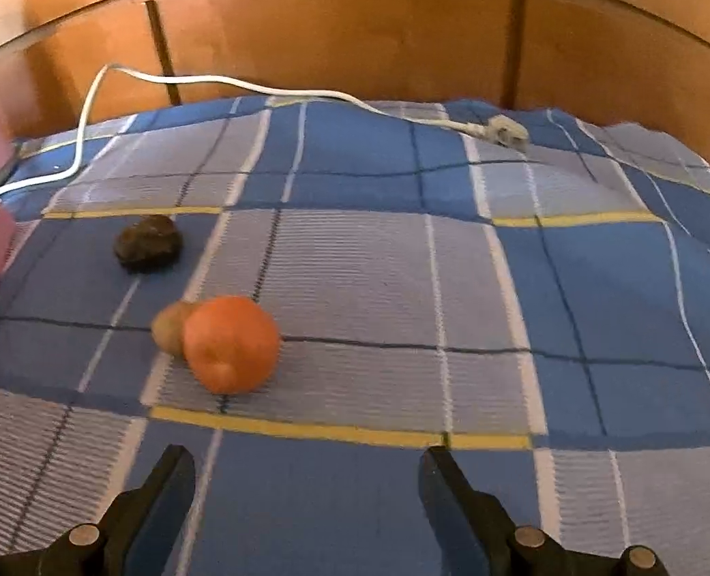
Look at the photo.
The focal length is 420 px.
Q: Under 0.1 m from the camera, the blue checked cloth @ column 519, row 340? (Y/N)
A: N
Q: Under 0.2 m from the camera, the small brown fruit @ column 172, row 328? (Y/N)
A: Y
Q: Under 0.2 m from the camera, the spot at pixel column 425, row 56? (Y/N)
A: N
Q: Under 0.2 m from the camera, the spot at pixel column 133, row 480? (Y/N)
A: Y
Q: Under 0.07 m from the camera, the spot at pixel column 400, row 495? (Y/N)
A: N
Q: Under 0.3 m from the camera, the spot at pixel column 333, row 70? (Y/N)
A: N
